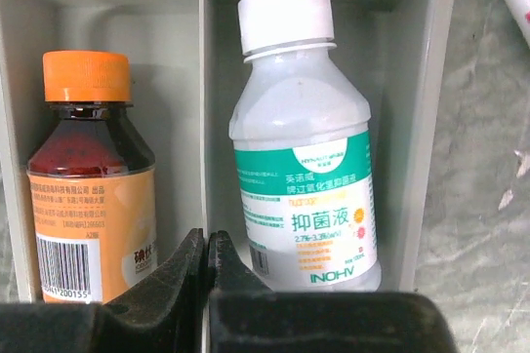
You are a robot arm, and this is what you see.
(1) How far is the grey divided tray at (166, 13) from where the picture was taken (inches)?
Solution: 5.8
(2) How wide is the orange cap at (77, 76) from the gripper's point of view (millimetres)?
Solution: 16
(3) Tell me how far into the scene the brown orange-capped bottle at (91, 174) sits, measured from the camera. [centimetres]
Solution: 12.5
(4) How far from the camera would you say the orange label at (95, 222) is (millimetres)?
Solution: 128
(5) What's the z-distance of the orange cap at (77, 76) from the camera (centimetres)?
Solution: 12.2
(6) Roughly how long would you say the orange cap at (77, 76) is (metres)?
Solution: 0.027
